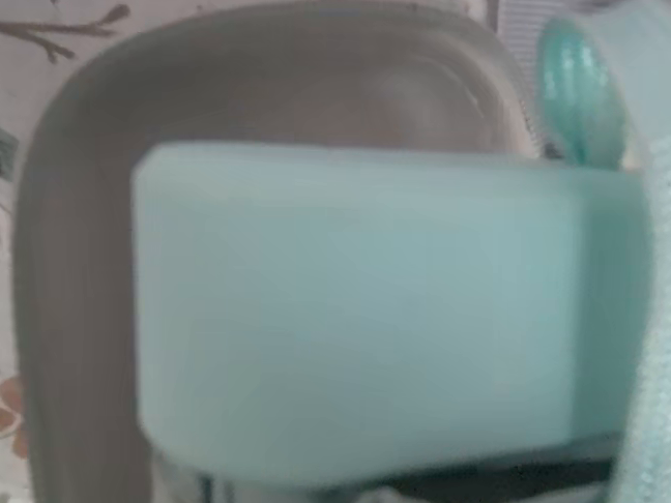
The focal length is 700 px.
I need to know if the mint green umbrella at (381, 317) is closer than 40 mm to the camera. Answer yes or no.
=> No.
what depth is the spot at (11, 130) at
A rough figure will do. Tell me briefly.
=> About 128 mm.
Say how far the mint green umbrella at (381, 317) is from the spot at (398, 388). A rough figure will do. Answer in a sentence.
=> The distance is about 6 mm.
